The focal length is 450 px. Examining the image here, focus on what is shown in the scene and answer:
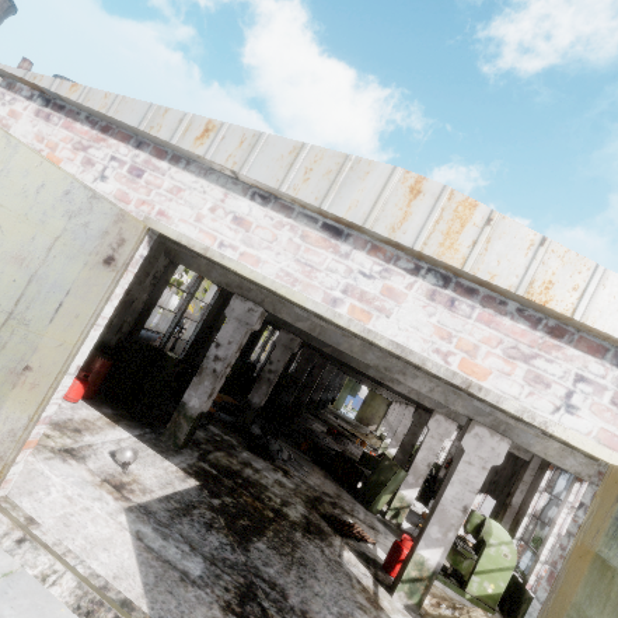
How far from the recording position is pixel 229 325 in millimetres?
10848

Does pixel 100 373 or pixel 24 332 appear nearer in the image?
pixel 24 332

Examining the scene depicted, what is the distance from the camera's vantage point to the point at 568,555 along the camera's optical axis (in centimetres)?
430

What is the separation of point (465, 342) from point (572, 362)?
97 centimetres

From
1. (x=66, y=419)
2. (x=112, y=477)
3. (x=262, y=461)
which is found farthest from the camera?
(x=262, y=461)

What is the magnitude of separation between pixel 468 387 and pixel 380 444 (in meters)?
30.5

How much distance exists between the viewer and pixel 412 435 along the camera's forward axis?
21.3m

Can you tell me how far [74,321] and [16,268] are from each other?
3.20 feet

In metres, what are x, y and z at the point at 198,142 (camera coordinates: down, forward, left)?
(-2.06, 5.37, 1.37)

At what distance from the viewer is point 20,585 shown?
4.43 metres

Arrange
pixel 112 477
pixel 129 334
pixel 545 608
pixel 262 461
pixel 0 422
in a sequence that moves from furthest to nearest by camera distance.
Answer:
1. pixel 262 461
2. pixel 129 334
3. pixel 112 477
4. pixel 0 422
5. pixel 545 608

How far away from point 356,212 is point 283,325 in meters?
12.2

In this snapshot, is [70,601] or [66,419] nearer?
[70,601]

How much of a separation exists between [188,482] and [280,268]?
5.96 meters

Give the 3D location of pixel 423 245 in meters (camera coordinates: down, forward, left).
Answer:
(-0.66, 4.77, -1.17)

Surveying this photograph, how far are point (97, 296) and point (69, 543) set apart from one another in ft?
9.97

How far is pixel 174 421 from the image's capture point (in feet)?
34.7

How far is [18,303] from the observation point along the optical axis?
4.55m

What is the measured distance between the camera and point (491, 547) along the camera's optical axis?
479 inches

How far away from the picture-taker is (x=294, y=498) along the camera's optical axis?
12027mm

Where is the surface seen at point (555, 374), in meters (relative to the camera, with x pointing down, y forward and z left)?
(0.63, 4.63, -2.37)

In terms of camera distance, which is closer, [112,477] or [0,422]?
[0,422]

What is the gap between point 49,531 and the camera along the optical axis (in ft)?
17.3
